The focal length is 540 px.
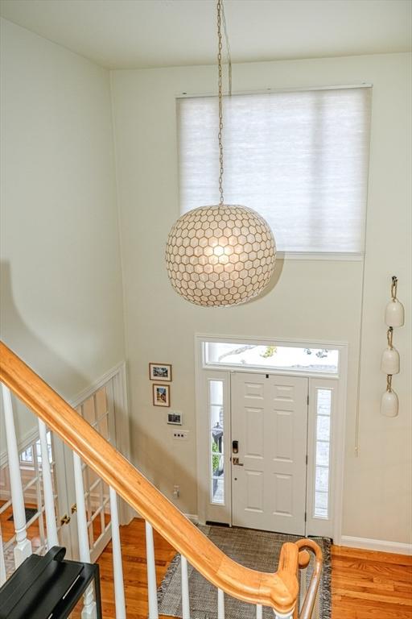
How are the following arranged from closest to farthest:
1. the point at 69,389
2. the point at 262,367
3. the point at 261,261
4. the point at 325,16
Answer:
1. the point at 261,261
2. the point at 325,16
3. the point at 69,389
4. the point at 262,367

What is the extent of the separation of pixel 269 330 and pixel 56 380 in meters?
2.25

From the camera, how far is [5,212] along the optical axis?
12.9ft

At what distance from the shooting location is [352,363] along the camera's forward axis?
559 centimetres

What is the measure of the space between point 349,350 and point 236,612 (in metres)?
2.71

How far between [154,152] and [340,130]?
1.88m

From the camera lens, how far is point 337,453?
5.80 m

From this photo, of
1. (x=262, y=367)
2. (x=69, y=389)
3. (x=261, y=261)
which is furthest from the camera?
(x=262, y=367)

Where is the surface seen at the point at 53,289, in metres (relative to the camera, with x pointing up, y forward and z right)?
(0.17, 4.62, -1.30)

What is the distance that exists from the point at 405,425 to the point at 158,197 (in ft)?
11.4

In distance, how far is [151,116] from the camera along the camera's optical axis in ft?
18.3

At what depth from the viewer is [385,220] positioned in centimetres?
522

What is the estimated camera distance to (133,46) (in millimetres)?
4590

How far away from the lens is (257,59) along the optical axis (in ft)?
16.6

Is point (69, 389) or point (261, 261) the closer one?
point (261, 261)

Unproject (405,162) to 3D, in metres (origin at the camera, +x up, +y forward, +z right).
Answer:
(1.37, 5.05, 1.86)

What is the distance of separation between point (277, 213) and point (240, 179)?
0.51 m

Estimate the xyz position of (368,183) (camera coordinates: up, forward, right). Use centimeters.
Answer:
(121, 519, 155)

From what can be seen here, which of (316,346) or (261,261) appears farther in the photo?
(316,346)

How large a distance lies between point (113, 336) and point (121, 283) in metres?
0.61

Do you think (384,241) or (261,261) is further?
(384,241)

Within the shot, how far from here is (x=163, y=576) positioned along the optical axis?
5.48m

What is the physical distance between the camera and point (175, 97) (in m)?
5.44
